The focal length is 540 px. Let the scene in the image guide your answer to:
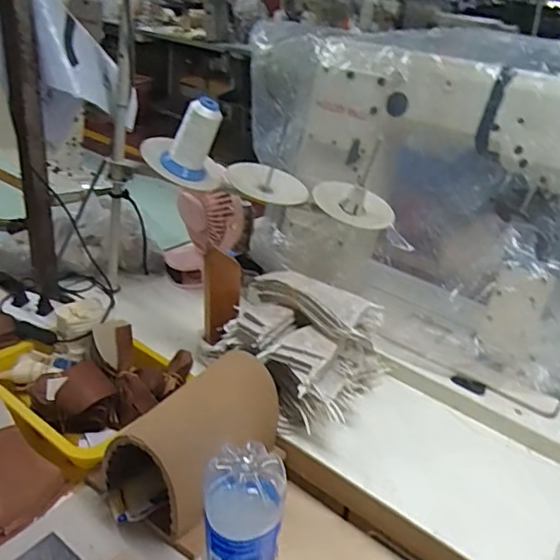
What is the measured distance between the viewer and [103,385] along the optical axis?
2.180 ft

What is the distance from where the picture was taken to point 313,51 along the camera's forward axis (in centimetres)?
86.3

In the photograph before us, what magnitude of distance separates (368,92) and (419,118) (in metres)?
0.09

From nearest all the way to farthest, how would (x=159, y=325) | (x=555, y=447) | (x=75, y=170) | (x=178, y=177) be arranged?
(x=555, y=447), (x=178, y=177), (x=159, y=325), (x=75, y=170)

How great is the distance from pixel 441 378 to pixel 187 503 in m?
0.41

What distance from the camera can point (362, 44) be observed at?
0.83 meters

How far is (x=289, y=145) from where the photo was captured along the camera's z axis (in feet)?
2.96

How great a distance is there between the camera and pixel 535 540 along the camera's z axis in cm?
62.1

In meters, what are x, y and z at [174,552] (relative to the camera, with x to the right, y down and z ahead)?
(-0.108, 0.278, 0.555)

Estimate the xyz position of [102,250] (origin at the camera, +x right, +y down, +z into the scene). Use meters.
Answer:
(-0.314, -0.053, 0.958)

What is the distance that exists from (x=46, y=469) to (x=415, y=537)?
0.42m

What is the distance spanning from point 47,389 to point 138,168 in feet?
1.15

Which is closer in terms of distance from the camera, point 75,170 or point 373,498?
point 373,498

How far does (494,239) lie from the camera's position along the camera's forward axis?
747 mm

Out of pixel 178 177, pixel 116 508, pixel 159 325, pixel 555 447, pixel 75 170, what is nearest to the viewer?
pixel 116 508

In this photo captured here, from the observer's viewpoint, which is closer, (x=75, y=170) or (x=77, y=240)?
(x=77, y=240)

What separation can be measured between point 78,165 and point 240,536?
1119 millimetres

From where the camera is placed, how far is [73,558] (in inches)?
20.46

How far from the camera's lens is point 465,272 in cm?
77.8

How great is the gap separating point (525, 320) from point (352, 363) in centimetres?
27.3

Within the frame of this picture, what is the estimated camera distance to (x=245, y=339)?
0.70 m

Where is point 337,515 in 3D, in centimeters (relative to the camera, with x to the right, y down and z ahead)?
(6.6, 26.9, 62.3)

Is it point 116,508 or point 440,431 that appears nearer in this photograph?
point 116,508
